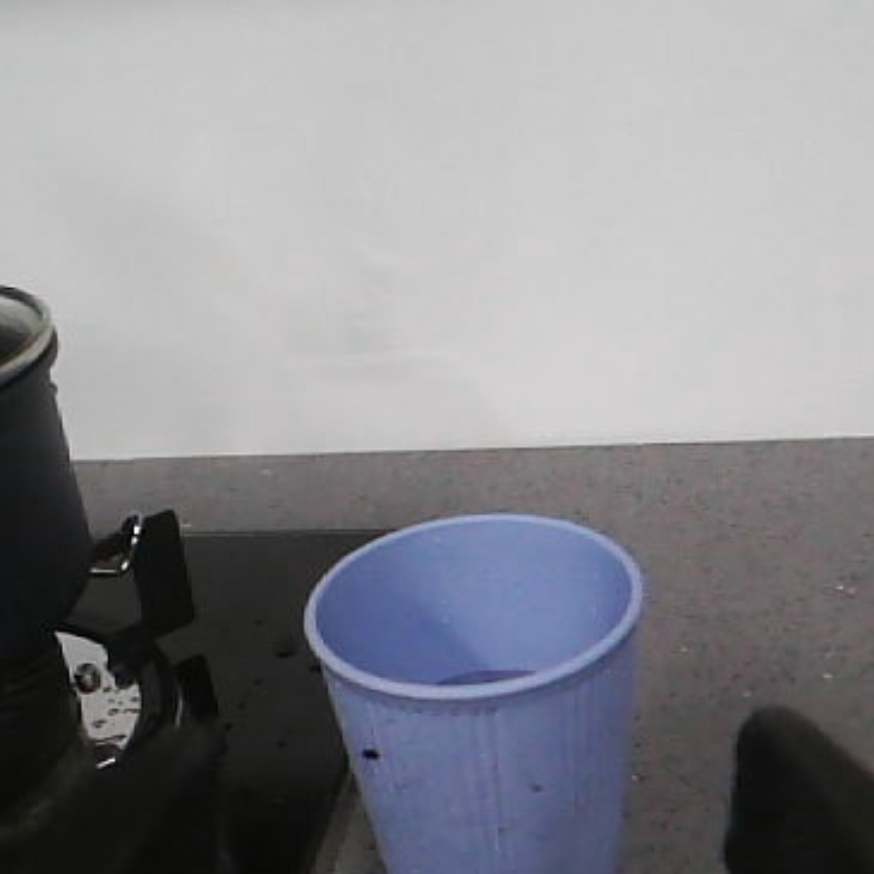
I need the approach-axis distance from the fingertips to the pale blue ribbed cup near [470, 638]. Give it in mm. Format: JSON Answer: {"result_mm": 196}
